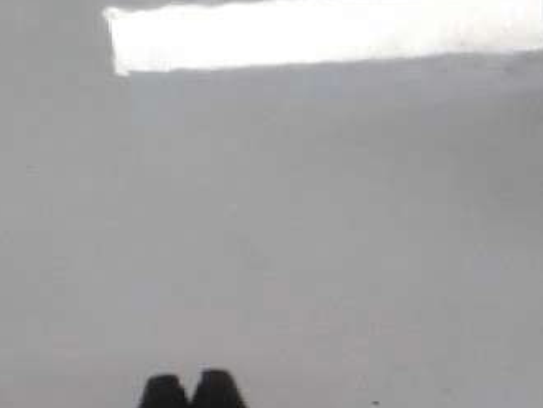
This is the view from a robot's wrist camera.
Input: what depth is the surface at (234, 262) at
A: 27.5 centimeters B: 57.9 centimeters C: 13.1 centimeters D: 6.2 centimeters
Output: A
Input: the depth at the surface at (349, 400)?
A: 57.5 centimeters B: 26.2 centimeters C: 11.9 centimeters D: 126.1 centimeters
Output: B
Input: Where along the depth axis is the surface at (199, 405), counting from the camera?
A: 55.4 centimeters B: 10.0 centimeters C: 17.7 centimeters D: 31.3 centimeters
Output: B
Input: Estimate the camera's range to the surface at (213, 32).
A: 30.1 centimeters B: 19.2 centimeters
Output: A
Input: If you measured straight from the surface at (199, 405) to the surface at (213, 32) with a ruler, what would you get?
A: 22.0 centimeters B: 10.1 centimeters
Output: A
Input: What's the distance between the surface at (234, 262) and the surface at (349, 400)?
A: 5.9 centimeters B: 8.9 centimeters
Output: A
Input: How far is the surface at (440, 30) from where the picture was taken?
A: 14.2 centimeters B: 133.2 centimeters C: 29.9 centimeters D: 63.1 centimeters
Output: C
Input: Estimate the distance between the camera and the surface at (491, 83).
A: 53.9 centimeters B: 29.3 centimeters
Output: B
